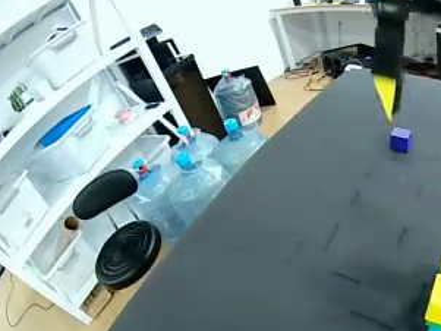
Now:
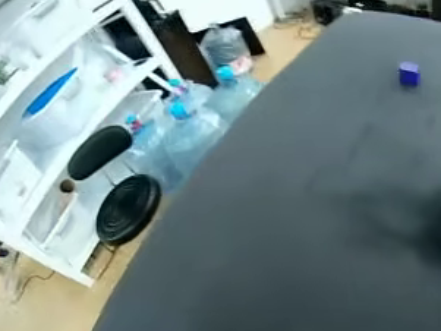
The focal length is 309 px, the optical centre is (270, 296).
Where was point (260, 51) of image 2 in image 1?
[269, 102]
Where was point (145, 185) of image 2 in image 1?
[147, 232]
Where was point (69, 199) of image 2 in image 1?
[73, 236]
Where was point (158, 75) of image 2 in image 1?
[169, 120]
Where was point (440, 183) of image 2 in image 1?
[419, 259]
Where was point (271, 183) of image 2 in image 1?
[252, 255]
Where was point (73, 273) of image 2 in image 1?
[72, 308]
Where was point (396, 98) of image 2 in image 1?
[385, 165]
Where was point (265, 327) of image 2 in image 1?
out of view
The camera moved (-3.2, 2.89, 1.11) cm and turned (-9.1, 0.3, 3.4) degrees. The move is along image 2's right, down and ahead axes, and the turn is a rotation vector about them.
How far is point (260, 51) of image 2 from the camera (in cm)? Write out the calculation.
Match in image 1: (269, 102)
Lens distortion: too large to triangulate
Depth ≈ 169.8 cm
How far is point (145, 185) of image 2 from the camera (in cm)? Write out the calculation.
Match in image 1: (147, 232)
Lens distortion: too large to triangulate
Depth ≈ 102.9 cm
